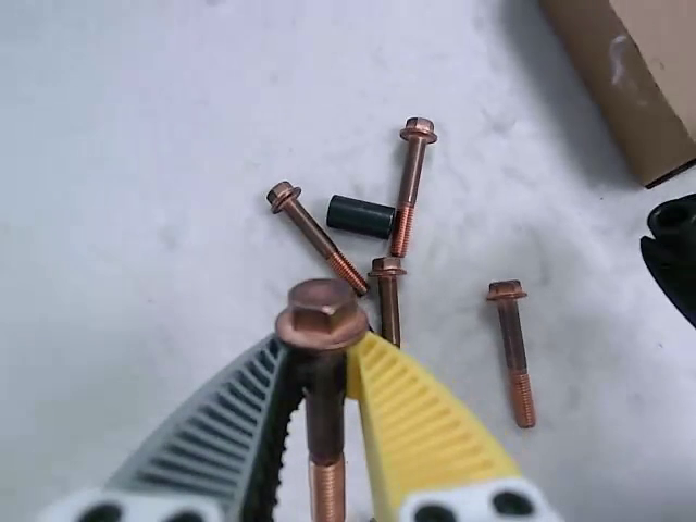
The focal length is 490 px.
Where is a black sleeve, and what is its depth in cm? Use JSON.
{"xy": [359, 215], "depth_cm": 26.0}
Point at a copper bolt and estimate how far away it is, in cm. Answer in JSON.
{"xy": [323, 393], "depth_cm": 11.6}
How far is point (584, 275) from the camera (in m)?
0.260
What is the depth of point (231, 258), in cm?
27.7
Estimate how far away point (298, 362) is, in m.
0.114
